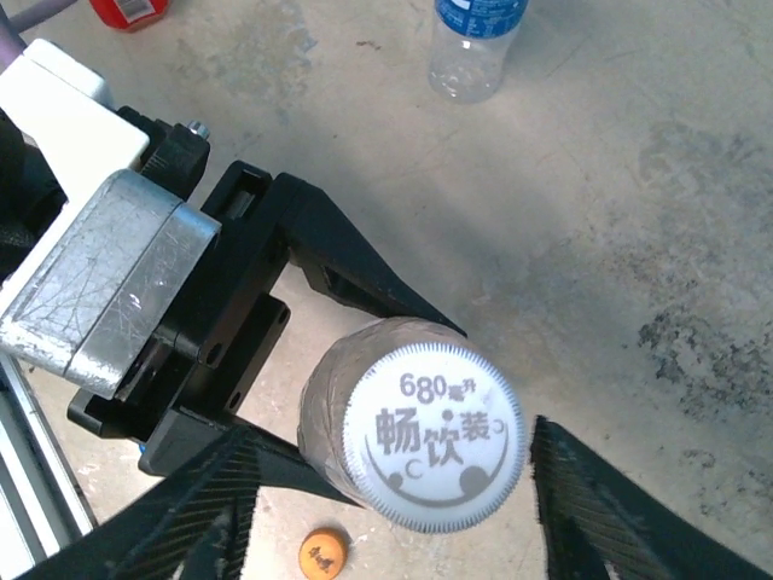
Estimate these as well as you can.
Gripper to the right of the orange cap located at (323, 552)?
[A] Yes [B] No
[A] Yes
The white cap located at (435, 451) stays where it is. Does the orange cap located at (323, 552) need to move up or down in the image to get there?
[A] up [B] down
[A] up
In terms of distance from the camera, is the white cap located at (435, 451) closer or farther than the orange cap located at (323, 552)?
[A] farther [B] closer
[B] closer
